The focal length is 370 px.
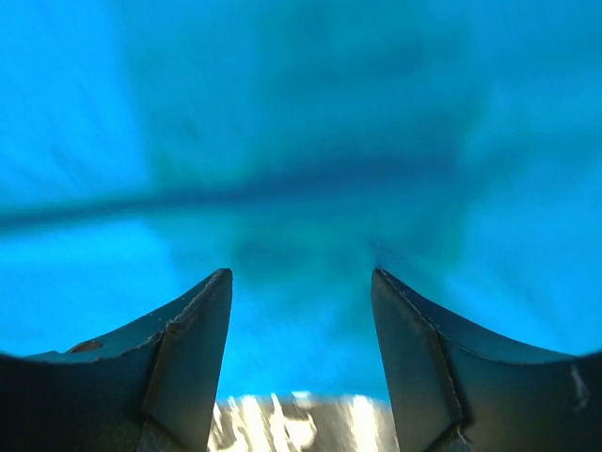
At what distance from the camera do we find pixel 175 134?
0.455 ft

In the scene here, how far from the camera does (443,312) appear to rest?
0.098 m

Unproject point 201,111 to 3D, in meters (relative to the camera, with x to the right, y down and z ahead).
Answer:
(-0.038, -0.044, 0.135)

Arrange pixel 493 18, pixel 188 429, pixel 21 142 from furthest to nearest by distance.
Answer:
pixel 21 142, pixel 493 18, pixel 188 429

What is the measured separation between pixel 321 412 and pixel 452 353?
0.141 metres

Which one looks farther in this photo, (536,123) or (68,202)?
(68,202)

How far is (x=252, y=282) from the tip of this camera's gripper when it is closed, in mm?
25

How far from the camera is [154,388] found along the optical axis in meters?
0.074

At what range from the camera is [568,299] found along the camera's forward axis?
6.19 inches

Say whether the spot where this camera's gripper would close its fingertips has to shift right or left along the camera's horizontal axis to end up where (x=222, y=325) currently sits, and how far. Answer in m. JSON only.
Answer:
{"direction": "left", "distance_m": 0.027}

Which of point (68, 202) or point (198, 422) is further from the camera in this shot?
point (68, 202)

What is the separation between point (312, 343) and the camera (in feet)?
0.568

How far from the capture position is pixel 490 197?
14.2 centimetres

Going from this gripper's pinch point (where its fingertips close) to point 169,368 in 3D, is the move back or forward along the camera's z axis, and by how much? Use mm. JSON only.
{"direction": "back", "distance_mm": 68}

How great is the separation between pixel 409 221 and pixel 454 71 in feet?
0.186

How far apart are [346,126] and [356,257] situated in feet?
0.176

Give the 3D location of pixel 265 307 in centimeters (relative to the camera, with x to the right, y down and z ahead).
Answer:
(-1.8, 3.5, 16.7)

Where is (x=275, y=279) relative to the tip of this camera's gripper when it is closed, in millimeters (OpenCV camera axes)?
(-11, 2, 12)

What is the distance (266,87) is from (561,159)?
11.1 cm

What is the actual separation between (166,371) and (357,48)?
0.372 ft

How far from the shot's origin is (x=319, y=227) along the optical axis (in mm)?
150

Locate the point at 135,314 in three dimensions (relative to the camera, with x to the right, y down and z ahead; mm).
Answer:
(-79, 39, 172)

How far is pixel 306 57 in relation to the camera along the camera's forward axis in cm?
12.6

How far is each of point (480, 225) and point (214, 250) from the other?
0.109 meters

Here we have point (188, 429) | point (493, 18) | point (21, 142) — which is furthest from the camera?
point (21, 142)

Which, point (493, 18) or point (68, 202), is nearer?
point (493, 18)

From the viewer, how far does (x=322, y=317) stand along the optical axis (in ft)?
0.549
